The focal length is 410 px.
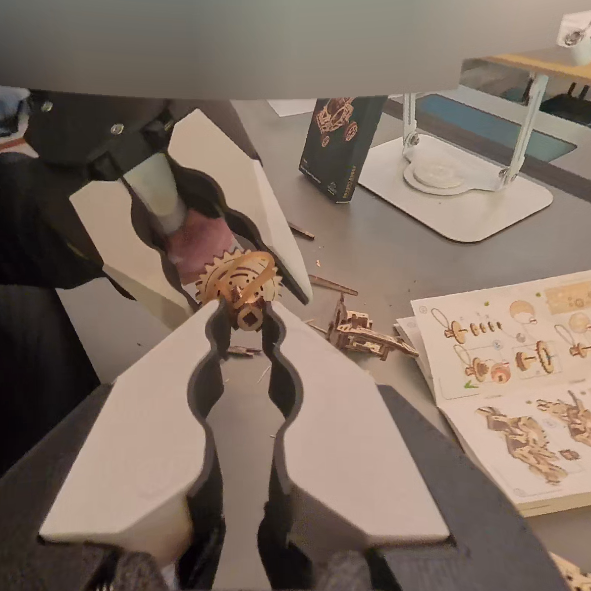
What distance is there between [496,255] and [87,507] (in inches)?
18.80

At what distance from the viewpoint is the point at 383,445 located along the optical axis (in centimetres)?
7.8

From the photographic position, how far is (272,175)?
1.906 feet

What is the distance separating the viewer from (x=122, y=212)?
0.566 ft

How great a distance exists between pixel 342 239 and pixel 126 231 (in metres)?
0.34

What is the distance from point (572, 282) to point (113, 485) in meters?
0.41

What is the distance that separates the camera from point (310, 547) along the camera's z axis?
69 millimetres

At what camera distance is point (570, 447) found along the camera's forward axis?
0.29m

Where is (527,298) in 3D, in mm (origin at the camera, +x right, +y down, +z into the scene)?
(189, 6, 367)

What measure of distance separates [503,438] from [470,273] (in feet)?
0.63

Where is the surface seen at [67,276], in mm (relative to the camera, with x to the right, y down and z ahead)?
(-165, -13, 278)

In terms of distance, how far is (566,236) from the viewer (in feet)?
1.61

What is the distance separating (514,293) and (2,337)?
0.42 m

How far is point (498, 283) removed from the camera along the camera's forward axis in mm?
434

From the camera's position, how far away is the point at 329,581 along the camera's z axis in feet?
0.18

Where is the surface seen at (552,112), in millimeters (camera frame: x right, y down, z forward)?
(1141, -805, 2132)

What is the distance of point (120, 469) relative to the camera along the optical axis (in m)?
0.07
